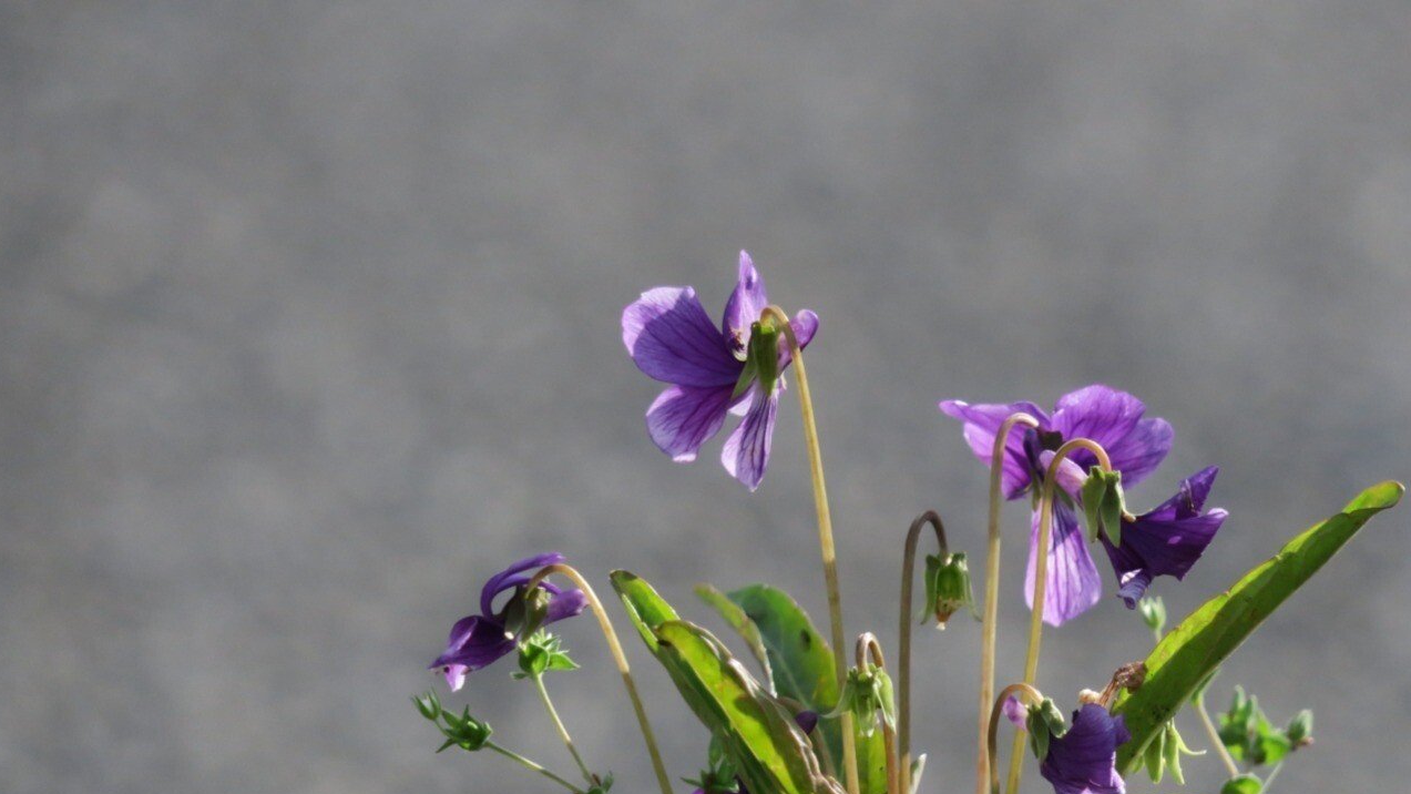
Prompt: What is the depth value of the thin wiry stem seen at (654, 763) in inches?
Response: ~9.8 inches

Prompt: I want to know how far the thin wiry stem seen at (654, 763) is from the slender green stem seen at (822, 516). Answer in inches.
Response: ~1.1 inches

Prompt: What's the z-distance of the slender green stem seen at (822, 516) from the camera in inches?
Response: ~9.5 inches

